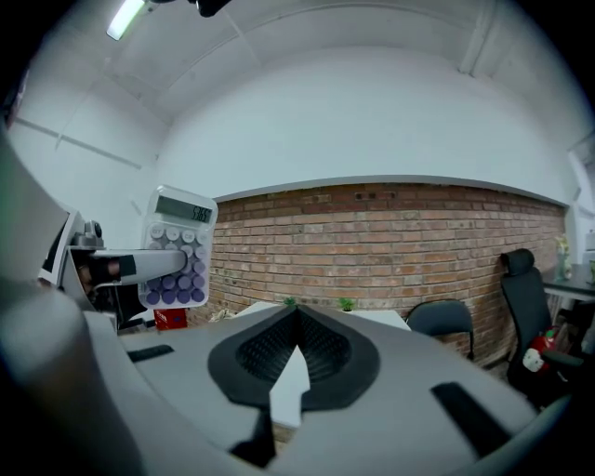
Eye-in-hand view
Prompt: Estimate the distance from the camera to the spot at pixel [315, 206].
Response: Around 782 mm.

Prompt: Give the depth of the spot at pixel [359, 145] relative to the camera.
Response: Around 596 mm.

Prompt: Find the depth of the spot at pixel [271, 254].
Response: Around 833 mm.

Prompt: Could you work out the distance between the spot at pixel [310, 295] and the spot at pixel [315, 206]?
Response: Around 498 mm.

